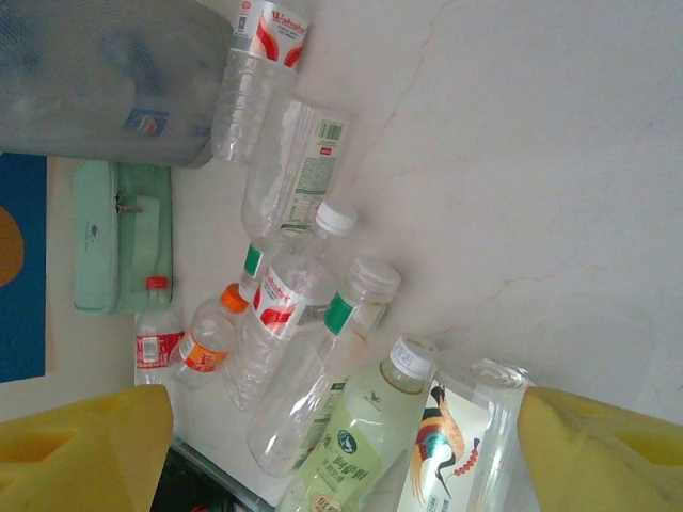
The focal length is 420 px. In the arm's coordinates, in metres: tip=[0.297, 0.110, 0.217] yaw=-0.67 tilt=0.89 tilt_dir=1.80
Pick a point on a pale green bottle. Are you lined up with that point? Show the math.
Pale green bottle: pixel (367, 427)
Where the gripper would land if it went straight down: (593, 324)
Gap right in the image ≈ -0.122 m
Gap up in the image ≈ -0.075 m
Image right, in the arm's axes = (cos(yaw), sin(yaw)) = (cos(-0.67), sin(-0.67)) = (0.784, -0.621)
Image up, in the arm's axes = (-sin(yaw), cos(yaw)) = (0.621, 0.784)
Move = gap right · image right + gap up · image up = -0.122 · (0.784, -0.621) + (-0.075) · (0.621, 0.784) = (-0.142, 0.017) m
New position = tip + move = (0.297, 0.110) + (-0.142, 0.017) = (0.155, 0.127) m
Length of the move = √((-0.142)² + 0.017²) = 0.143 m
Lined up (within 0.02 m)? 0.143 ≥ 0.02, so no
